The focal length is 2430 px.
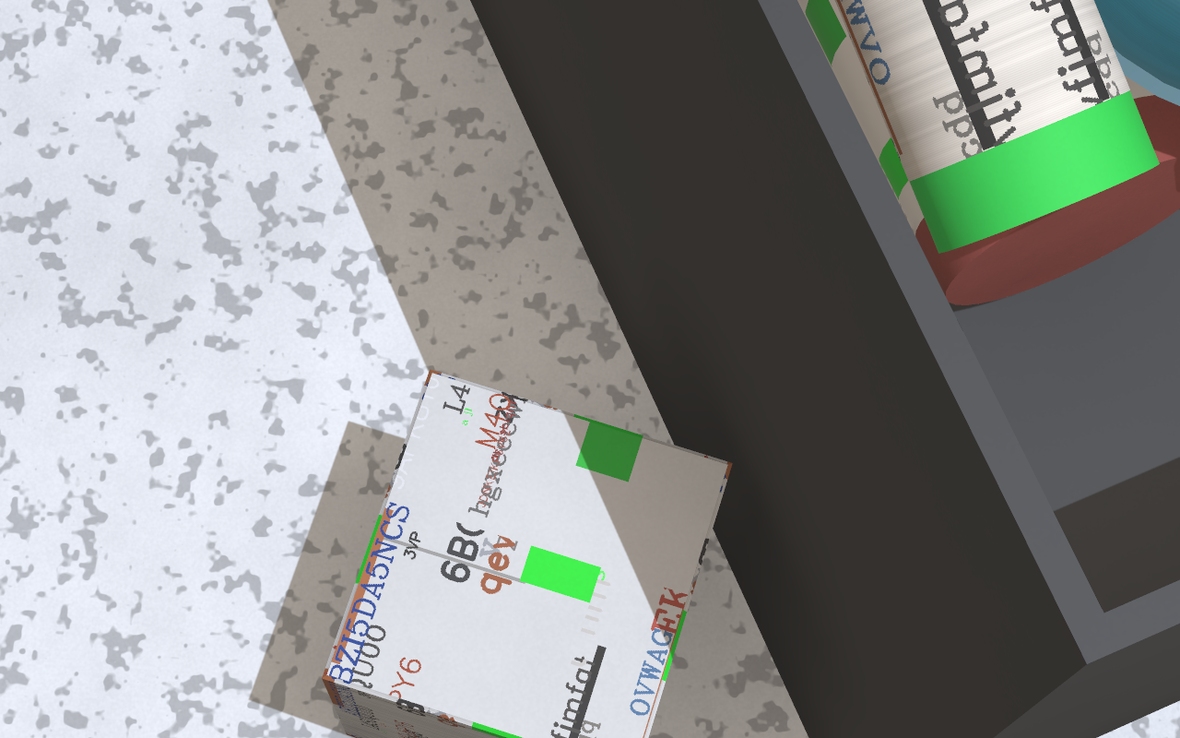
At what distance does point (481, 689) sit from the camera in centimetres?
46.0

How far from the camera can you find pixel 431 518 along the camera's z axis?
469 millimetres

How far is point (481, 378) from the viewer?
554 millimetres

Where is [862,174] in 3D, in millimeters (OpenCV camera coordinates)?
(38, -27, 334)

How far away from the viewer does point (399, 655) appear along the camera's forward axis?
0.461 metres

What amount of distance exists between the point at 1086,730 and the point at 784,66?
193 millimetres

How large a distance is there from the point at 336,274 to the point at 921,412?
242mm

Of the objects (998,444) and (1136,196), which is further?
(1136,196)

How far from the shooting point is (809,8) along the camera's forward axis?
0.543m

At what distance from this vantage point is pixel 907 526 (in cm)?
37.7

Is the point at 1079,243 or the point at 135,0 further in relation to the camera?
the point at 135,0

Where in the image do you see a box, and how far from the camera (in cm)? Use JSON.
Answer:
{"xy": [522, 575], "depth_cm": 46.6}

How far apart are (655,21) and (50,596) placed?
8.40 inches

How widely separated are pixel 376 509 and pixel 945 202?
0.158 metres

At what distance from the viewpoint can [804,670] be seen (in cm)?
50.6

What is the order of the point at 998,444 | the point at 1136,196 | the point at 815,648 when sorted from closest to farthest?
the point at 998,444, the point at 815,648, the point at 1136,196

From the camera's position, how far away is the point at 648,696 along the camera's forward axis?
46.0 centimetres

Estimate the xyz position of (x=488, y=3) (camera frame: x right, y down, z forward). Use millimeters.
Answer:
(-23, -84, 559)
